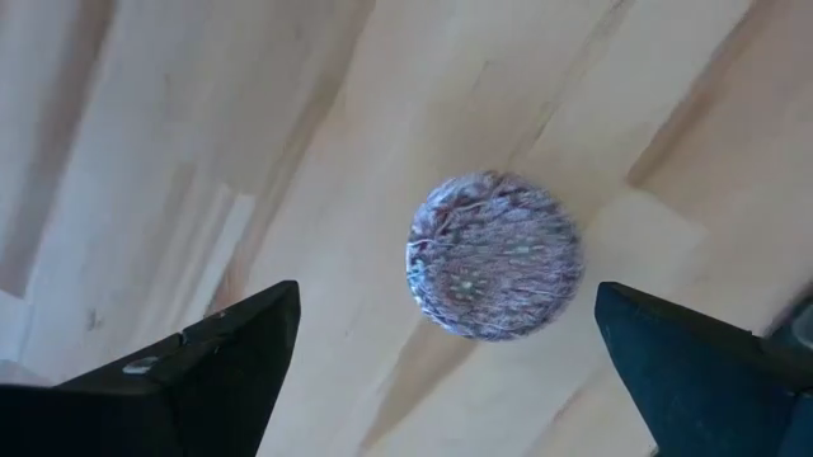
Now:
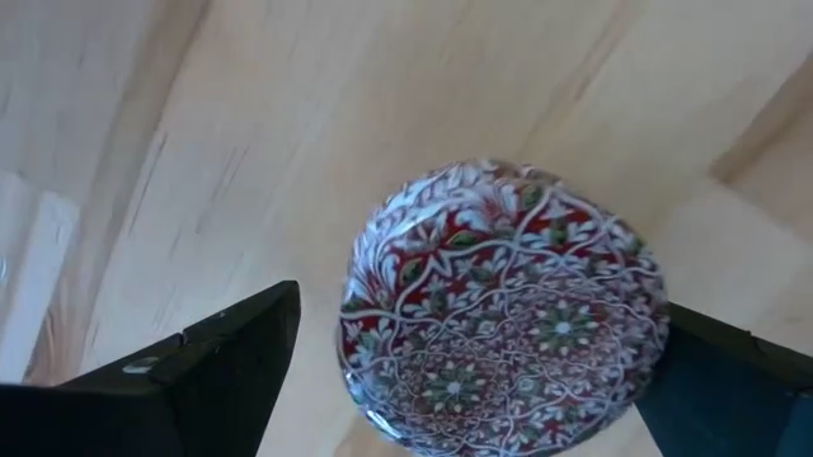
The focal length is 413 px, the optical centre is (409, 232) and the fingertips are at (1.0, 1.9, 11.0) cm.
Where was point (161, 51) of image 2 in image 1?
[308, 121]
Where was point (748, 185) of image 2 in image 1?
[654, 187]
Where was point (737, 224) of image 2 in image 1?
[649, 214]
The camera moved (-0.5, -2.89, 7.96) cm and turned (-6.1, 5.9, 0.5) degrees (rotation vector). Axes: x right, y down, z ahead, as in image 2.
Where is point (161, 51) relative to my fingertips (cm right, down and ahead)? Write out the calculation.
In image 1: (308, 121)
Lens distortion: small
Corrected for the turn = (308, 121) rotated by (6.1, -5.9, -0.5) degrees = (256, 69)
Shift in x = 256 − 161 = 95 px
Pixels from centre = 256 − 409 = -153 px
Depth = (focal length × move right − pixels from centre × move ahead) / shift = (413 × (-0.5) − (-153) × 7.96) / 95 = (-206.5 − (-1217.88)) / 95 = 1011.38 / 95 = 10.6 cm
Right of the camera = (x − centre x) × depth / focal length = (161 − 409) × 10.6 / 413 = -6.4 cm
Down from the camera = (y − centre y) × depth / focal length = (51 − 232) × 10.6 / 413 = -4.6 cm
Offset = (right, down, depth) − fingertips = (-6.4, -4.6, 10.6) − (1.0, 1.9, 11.0) = (-7.4, -6.5, -0.4) cm
Would the fingertips close on that exact spot? no
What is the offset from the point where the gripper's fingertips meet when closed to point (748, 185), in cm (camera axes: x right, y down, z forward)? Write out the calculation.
In image 1: (654, 187)
Lens distortion: small
Corrected for the turn = (654, 187) rotated by (6.1, -5.9, -0.5) degrees = (603, 144)
Shift in x = 603 − 748 = -145 px
Pixels from centre = 603 − 409 = 194 px
Depth = (focal length × move right − pixels from centre × move ahead) / shift = (413 × (-0.5) − 194 × 7.96) / (-145) = (-206.5 − 1544.24) / (-145) = -1750.74 / (-145) = 12.1 cm
Right of the camera ≈ 10.1 cm
Down from the camera ≈ -1.4 cm
Offset = (right, down, depth) − fingertips = (10.1, -1.4, 12.1) − (1.0, 1.9, 11.0) = (9.1, -3.3, 1.1) cm
Would the fingertips close on that exact spot? no
